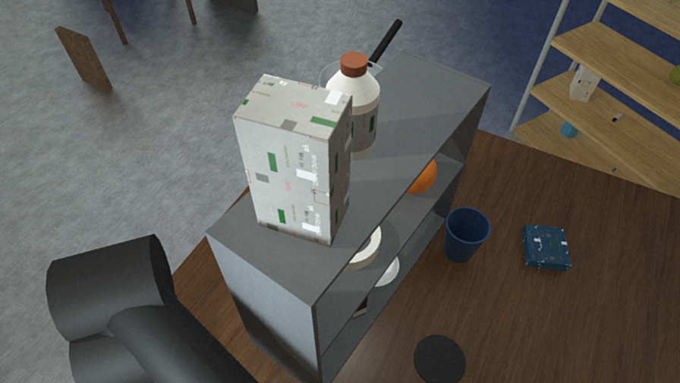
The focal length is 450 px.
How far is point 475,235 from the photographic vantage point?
866 mm

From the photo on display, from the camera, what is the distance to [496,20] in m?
2.53

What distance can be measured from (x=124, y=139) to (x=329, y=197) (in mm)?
1790

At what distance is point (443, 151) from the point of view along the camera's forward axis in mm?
804

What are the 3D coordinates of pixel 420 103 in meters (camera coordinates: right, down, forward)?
(0.114, -0.125, 0.637)

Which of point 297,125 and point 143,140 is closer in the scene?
point 297,125

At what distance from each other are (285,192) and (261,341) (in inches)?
14.67

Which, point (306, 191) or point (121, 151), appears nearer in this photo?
point (306, 191)

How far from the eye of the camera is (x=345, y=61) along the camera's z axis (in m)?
0.49

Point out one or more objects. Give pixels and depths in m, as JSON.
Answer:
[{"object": "cup", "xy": [466, 230], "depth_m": 0.880}, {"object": "box", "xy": [297, 156], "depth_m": 0.389}, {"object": "coaster", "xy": [439, 359], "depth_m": 0.754}, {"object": "bottle", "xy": [362, 101], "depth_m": 0.499}]

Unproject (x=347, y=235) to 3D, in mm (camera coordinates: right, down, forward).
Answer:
(9, 49, 499)

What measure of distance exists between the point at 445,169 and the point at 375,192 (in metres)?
0.29

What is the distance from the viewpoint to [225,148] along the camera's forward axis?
6.244ft

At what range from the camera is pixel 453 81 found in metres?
0.67

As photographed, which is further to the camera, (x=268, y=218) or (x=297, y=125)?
(x=268, y=218)

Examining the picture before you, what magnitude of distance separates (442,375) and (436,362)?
2.1cm

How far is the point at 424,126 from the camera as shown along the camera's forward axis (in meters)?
0.61

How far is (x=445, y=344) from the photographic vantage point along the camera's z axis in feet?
2.53
